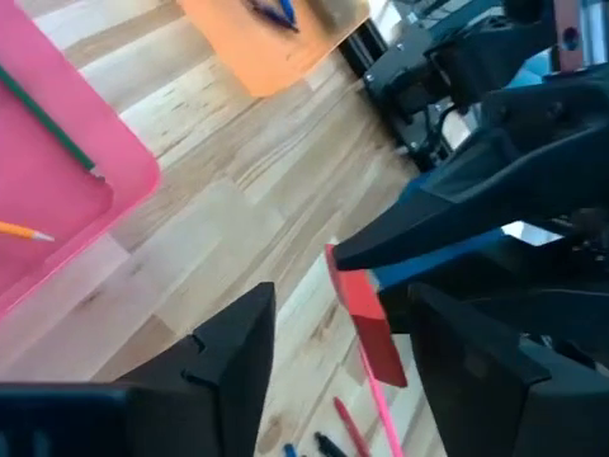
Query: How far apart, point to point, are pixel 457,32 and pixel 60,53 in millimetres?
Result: 405
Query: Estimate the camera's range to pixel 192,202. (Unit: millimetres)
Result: 365
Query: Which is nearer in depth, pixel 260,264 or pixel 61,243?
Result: pixel 61,243
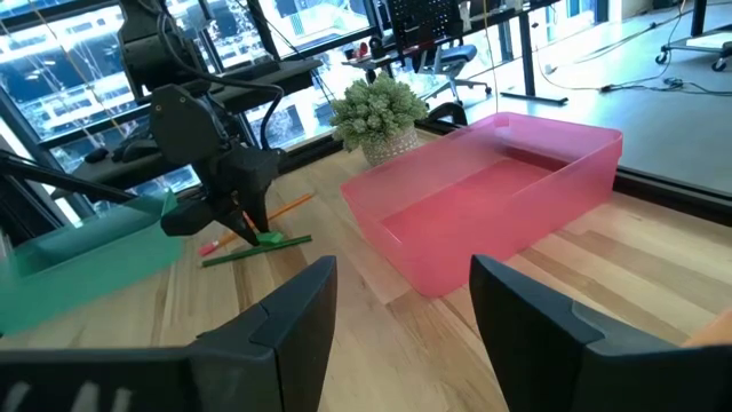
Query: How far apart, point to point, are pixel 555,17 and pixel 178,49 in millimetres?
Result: 4491
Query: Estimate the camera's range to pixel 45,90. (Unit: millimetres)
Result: 2908
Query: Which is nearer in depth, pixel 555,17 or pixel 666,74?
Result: pixel 666,74
